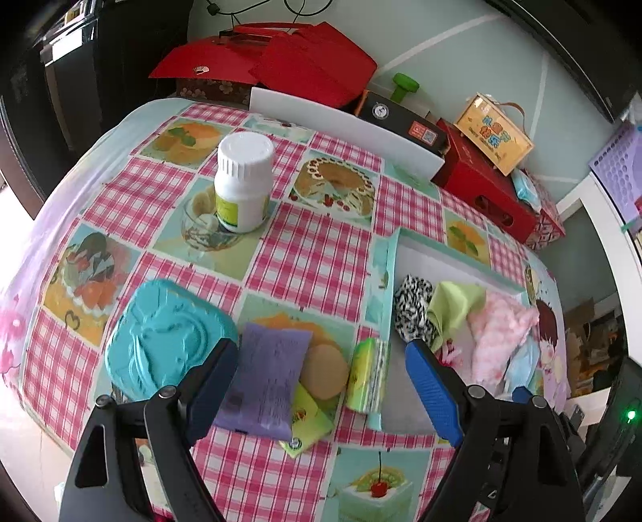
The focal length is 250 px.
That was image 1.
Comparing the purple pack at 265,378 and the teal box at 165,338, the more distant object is the purple pack.
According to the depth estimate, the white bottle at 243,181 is 193 mm from the camera.
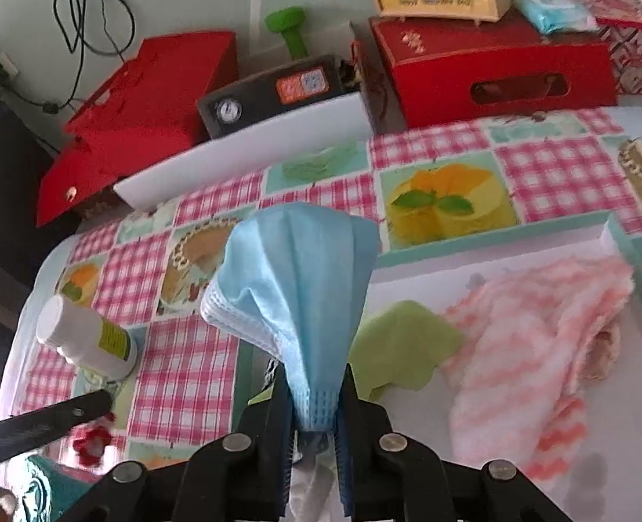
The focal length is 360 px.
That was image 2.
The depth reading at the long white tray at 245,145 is 434 mm.
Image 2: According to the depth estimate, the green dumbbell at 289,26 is 522 mm from the camera.
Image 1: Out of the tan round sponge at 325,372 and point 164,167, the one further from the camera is point 164,167.
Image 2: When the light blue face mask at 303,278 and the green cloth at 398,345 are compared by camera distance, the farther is the green cloth.
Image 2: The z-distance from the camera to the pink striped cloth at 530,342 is 163 mm.
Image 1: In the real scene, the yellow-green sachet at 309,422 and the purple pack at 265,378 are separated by 53 mm, point to point.
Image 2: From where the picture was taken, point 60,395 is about 330 mm away.
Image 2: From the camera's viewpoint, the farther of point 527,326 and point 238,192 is point 238,192.
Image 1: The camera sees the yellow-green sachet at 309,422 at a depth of 179 mm.
